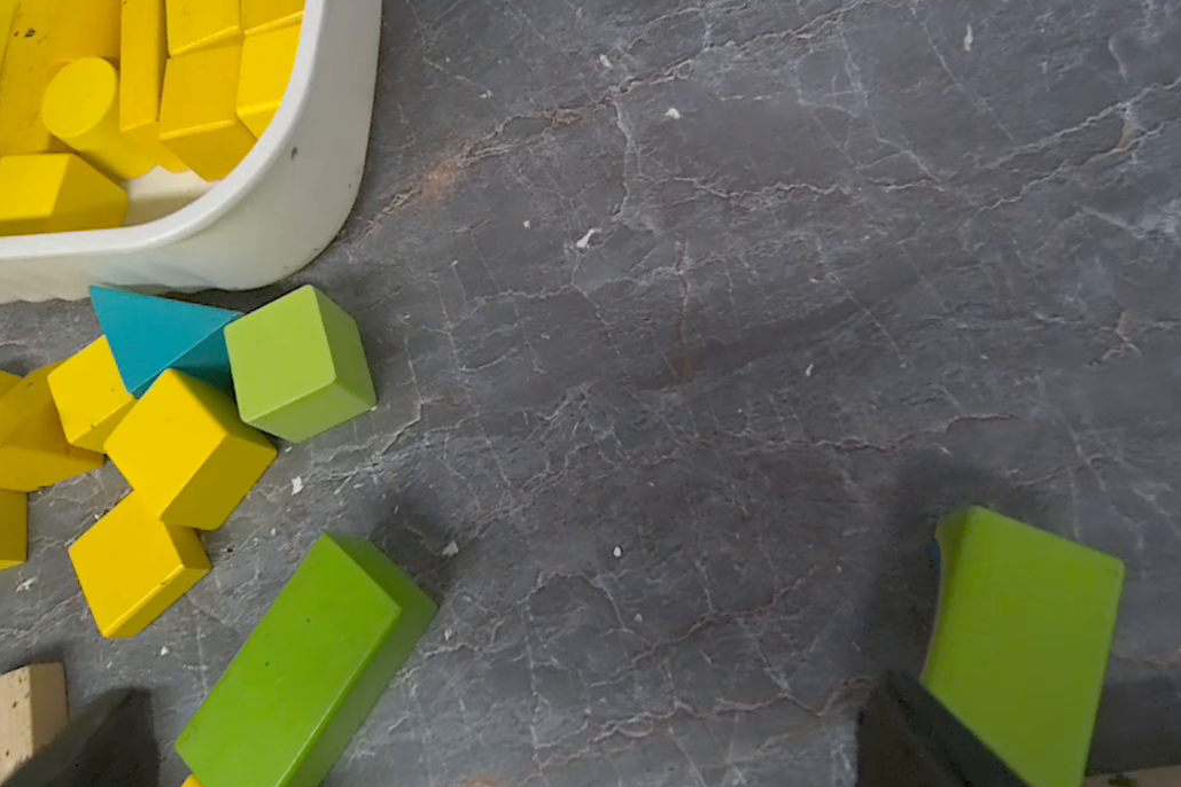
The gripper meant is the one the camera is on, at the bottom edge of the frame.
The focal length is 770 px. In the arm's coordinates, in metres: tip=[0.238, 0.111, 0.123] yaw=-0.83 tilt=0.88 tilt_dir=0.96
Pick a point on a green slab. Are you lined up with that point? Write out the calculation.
Green slab: at (272, 729)
Going straight down, the gripper lands at: (612, 697)
Error right in the image ≈ -0.080 m
Error up in the image ≈ -0.006 m
Image right, in the arm's axes = (cos(yaw), sin(yaw)) = (cos(-0.83), sin(-0.83)) = (0.675, -0.738)
Image up, in the arm's axes = (-sin(yaw), cos(yaw)) = (0.738, 0.675)
Move = error right × image right + error up × image up = -0.080 × (0.675, -0.738) + (-0.006) × (0.738, 0.675) = (-0.058, 0.055) m
Goal = tip + move = (0.238, 0.111) + (-0.058, 0.055) = (0.180, 0.166) m
Length of the move = √((-0.058)² + 0.055²) = 0.080 m
Lined up (within 0.02 m)? 0.080 ≥ 0.02, so no
